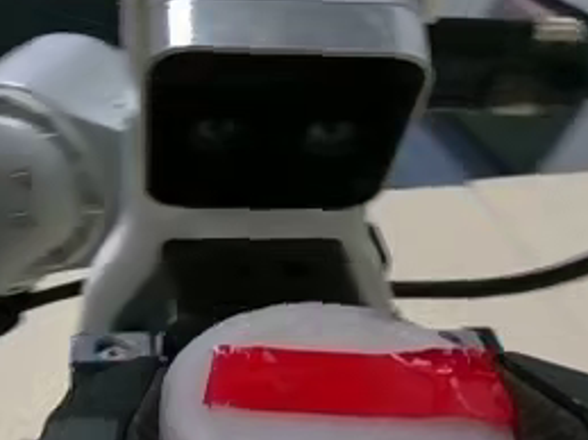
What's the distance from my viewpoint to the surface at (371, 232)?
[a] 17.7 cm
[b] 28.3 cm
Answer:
[a] 17.7 cm
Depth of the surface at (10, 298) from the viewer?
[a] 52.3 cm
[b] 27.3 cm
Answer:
[b] 27.3 cm
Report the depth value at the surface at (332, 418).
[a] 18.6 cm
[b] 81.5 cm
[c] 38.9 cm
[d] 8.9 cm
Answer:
[d] 8.9 cm
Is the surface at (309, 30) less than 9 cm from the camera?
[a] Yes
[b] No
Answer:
[b] No
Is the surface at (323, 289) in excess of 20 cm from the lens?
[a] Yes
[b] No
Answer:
[b] No
